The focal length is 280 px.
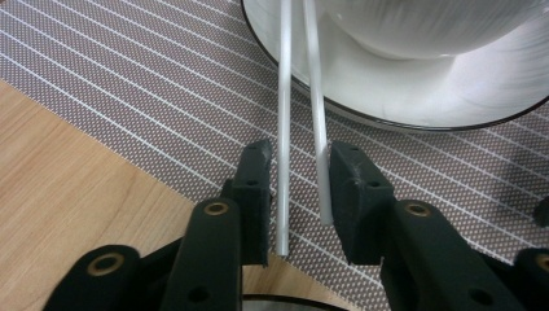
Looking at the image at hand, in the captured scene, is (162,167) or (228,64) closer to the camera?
(162,167)

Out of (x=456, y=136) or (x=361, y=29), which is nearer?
(x=361, y=29)

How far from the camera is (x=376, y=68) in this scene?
0.159 meters

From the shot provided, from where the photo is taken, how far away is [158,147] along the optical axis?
5.77 inches

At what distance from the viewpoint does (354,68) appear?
0.524 ft

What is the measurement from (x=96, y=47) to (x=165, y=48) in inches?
1.73

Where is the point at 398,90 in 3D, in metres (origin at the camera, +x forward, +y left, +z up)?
(0.153, -0.068, 0.036)

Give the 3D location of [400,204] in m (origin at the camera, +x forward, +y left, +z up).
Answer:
(0.073, -0.033, -0.013)

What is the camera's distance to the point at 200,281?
0.166 feet

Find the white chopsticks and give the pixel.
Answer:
(285, 130)

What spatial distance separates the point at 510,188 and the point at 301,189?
0.341 ft

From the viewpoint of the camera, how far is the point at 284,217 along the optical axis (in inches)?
3.98

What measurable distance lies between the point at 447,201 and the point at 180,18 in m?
0.192

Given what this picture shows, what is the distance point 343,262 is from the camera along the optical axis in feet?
0.404

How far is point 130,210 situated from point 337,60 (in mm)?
136

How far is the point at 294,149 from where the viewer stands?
0.146m

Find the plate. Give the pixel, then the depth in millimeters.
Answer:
(389,97), 151 millimeters

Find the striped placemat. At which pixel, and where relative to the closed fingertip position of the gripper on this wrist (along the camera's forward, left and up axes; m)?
(130, 83), offset (0.052, 0.095, 0.049)

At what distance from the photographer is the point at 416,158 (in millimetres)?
144

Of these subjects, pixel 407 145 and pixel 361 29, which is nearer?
pixel 361 29
